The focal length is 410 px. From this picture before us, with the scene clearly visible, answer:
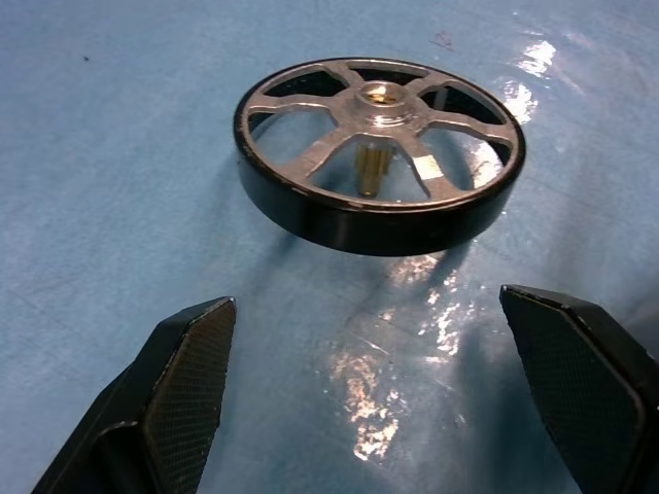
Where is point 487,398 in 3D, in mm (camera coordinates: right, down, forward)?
(46, 43, 117)

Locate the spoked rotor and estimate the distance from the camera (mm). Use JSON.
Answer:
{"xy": [380, 152], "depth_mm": 129}

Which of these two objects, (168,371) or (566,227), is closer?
(168,371)

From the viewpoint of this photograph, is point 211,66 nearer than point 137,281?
No

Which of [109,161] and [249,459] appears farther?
[109,161]

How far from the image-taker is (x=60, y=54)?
0.583 ft

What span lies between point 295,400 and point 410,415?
0.107 feet

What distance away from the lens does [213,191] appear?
0.15 m

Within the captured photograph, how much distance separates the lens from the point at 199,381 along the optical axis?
77 mm

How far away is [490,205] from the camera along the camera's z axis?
10.9 centimetres

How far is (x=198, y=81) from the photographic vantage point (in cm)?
17.4

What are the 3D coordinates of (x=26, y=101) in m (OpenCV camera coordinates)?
(-0.124, -0.061, 0.164)

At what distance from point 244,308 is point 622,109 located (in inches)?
7.16

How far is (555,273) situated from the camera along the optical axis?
13.6 cm

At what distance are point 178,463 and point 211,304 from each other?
3.4 cm

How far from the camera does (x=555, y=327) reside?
0.257ft

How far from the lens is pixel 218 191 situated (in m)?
0.15

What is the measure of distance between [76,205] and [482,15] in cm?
20.6
